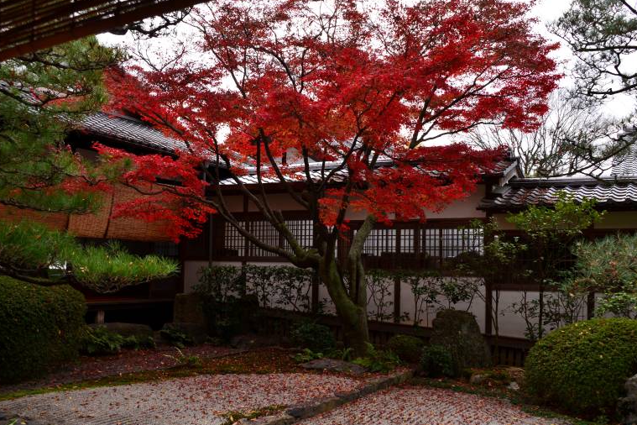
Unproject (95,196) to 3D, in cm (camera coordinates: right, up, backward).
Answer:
(-234, 16, -605)

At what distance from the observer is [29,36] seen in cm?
203

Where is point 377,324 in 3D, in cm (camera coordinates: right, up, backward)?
(120, -230, -1189)

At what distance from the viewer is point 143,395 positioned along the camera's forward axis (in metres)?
7.64

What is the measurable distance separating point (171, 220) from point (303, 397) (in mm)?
6151

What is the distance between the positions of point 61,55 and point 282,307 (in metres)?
8.61

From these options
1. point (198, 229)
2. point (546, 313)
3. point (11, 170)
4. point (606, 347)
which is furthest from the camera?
point (198, 229)

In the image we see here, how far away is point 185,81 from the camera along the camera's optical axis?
8.64 meters

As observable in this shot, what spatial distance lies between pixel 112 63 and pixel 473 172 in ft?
19.2

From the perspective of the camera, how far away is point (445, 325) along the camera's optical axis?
10.2 meters

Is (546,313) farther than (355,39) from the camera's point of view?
Yes

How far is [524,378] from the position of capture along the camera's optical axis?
8129 mm

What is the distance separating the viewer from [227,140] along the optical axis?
383 inches

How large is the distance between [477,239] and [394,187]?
296cm

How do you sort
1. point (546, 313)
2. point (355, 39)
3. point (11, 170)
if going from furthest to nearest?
point (546, 313) > point (355, 39) > point (11, 170)

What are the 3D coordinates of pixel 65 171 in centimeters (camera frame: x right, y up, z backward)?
(-252, 40, -574)

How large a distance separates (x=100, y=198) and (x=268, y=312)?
742 cm

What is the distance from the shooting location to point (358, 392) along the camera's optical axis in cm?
800

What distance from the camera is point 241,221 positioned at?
46.2ft

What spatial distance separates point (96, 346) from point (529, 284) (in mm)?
8007

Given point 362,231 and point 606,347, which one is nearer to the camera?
point 606,347

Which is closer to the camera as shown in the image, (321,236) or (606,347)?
(606,347)

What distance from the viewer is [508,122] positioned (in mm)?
8774
